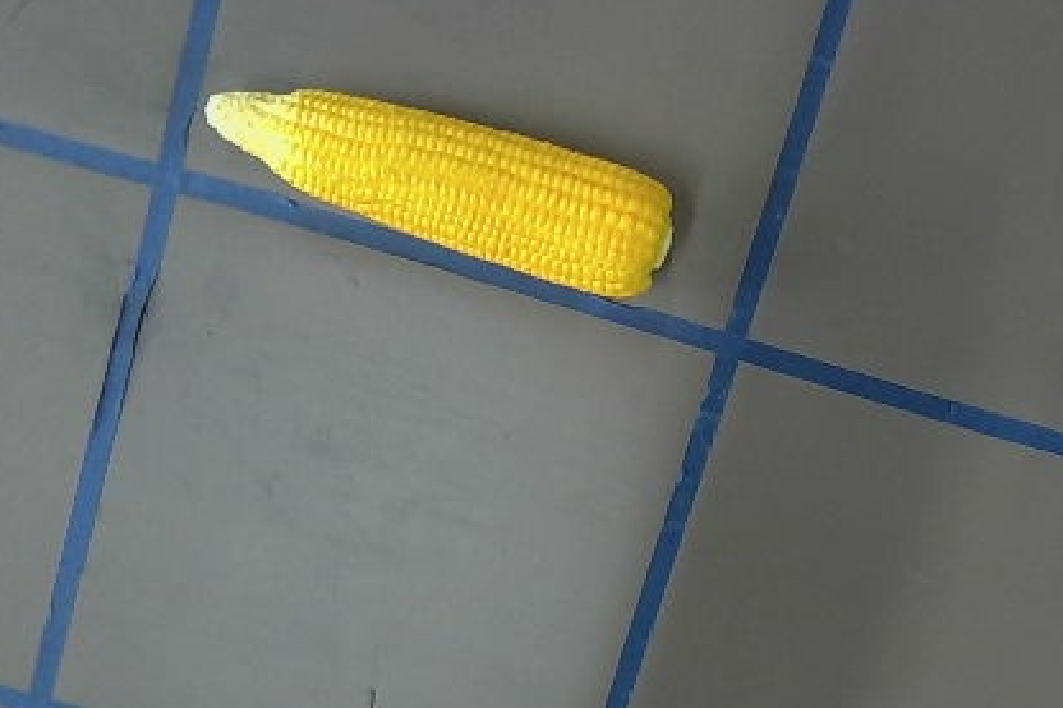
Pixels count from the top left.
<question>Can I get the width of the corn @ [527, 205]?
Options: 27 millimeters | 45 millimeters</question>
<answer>45 millimeters</answer>
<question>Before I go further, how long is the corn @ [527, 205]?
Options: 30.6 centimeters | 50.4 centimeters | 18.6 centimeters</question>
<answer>18.6 centimeters</answer>
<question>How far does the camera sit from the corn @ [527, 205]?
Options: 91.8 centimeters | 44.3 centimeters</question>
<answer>44.3 centimeters</answer>
